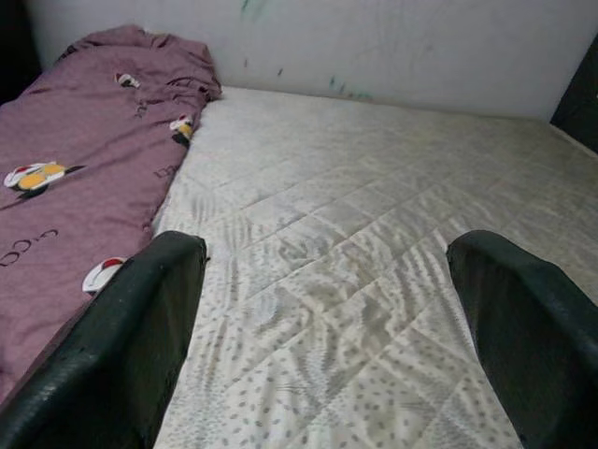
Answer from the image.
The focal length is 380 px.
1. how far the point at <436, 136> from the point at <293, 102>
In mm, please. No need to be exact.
About 460 mm.
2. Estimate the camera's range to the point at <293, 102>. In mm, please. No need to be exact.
About 1232 mm.
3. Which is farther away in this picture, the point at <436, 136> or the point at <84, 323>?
The point at <436, 136>.
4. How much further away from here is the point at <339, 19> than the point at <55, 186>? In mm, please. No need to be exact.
About 525 mm.
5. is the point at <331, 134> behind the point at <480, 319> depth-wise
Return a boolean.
True
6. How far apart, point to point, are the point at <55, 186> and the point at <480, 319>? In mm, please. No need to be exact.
About 761 mm.
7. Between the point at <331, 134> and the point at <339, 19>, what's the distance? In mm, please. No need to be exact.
About 419 mm.
